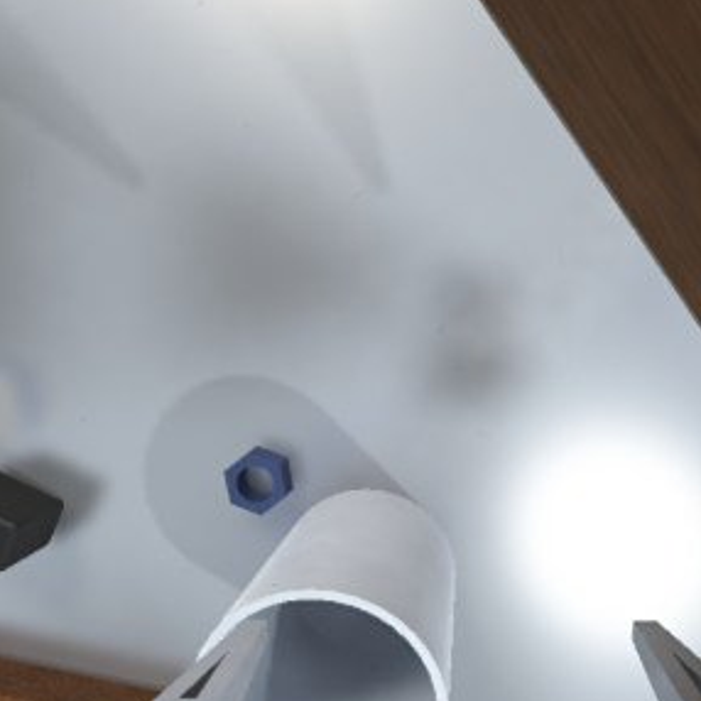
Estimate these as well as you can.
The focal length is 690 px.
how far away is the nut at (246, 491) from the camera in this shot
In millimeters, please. approx. 318 mm
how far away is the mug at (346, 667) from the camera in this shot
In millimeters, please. approx. 301 mm
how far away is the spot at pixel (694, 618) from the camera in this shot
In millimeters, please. approx. 292 mm
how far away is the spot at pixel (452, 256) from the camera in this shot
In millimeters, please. approx. 301 mm
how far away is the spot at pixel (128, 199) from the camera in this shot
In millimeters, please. approx. 324 mm
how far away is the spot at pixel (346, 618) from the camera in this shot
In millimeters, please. approx. 317 mm
